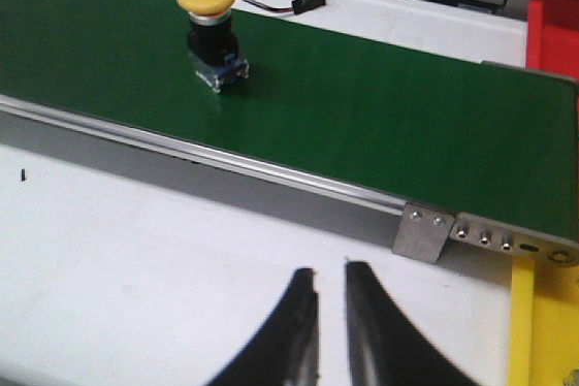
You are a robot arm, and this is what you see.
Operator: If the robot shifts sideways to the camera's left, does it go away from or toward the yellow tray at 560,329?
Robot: away from
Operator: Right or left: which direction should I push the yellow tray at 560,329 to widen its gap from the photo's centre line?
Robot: right
